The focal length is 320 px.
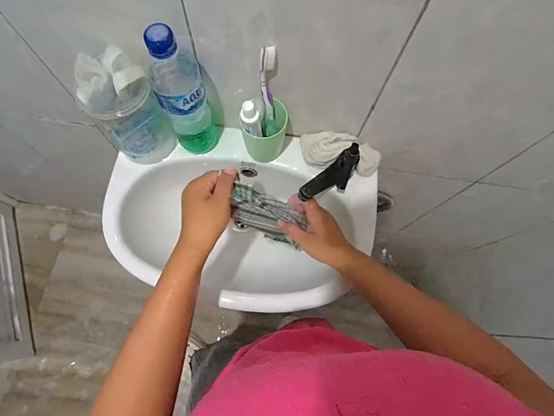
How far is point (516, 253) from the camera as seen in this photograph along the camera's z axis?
2.337 feet

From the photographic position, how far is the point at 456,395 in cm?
24.2

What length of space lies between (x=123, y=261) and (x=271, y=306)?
0.24 m

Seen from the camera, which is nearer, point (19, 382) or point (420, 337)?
point (420, 337)

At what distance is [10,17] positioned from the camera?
0.39m

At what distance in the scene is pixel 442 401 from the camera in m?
0.24

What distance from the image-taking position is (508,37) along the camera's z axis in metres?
0.34

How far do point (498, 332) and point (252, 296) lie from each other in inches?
24.70

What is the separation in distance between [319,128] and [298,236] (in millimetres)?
190

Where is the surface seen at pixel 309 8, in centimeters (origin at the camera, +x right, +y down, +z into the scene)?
(3.4, -20.9, 33.8)

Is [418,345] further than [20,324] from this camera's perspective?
No

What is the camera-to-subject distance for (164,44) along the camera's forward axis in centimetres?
34.4

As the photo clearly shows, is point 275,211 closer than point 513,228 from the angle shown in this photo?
Yes

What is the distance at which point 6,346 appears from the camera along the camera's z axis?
105.8cm

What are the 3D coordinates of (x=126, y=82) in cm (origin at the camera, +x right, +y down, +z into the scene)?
(-19.4, -16.2, 40.2)

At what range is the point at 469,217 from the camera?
0.77 metres

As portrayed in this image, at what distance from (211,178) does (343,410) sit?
0.28 metres

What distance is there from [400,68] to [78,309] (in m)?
1.42

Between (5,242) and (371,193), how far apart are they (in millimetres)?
1429

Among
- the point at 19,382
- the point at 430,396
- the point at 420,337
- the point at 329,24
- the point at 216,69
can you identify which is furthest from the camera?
the point at 19,382

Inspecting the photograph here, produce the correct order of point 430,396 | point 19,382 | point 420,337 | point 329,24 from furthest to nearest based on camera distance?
point 19,382, point 420,337, point 329,24, point 430,396

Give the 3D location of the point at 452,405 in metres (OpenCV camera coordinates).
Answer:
(0.125, 0.141, 0.236)

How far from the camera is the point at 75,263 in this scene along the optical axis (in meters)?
1.27
